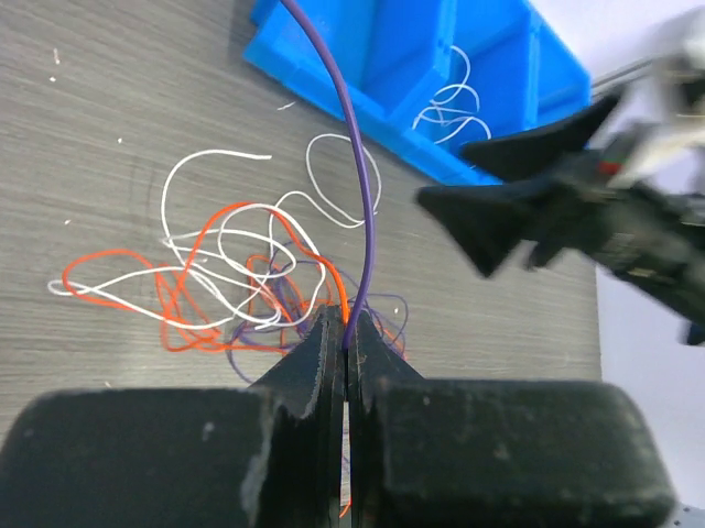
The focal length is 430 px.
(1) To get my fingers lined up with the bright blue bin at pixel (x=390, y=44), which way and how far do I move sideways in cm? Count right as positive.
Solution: +4.6
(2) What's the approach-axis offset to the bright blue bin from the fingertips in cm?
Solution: 39.5
